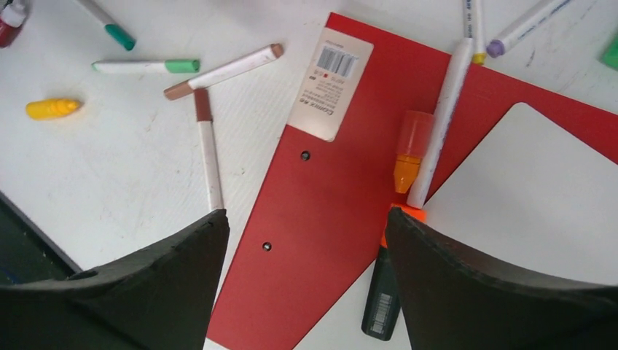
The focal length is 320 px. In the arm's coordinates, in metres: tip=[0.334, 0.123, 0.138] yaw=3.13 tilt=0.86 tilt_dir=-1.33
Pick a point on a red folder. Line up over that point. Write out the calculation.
Red folder: pixel (327, 197)
Where the gripper would land: (345, 192)
Error right in the image ~ -0.014 m
Error up in the image ~ -0.004 m
Image right, in the arm's axes = (cos(yaw), sin(yaw)) = (cos(3.13), sin(3.13)) = (-1.000, 0.012)
Image up, in the arm's axes = (-sin(yaw), cos(yaw)) = (-0.012, -1.000)
Move = error right * image right + error up * image up = -0.014 * (-1.000, 0.012) + (-0.004) * (-0.012, -1.000) = (0.014, 0.004) m
Goal = tip + move = (0.334, 0.123) + (0.014, 0.004) = (0.348, 0.127) m
Distance to move = sqrt(0.014**2 + 0.004**2) = 0.015 m
Lined up already (within 0.02 m)? 0.015 < 0.02, so yes
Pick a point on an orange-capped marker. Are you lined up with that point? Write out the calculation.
Orange-capped marker: pixel (415, 135)
Where the gripper would land: (345, 192)
Error right in the image ~ 0.052 m
Error up in the image ~ 0.043 m
Image right, in the arm's axes = (cos(yaw), sin(yaw)) = (cos(3.13), sin(3.13)) = (-1.000, 0.012)
Image up, in the arm's axes = (-sin(yaw), cos(yaw)) = (-0.012, -1.000)
Move = error right * image right + error up * image up = 0.052 * (-1.000, 0.012) + 0.043 * (-0.012, -1.000) = (-0.053, -0.042) m
Goal = tip + move = (0.334, 0.123) + (-0.053, -0.042) = (0.281, 0.081) m
Distance to move = sqrt((-0.053)**2 + (-0.042)**2) = 0.068 m
Lined up (within 0.02 m)? 0.068 >= 0.02, so no
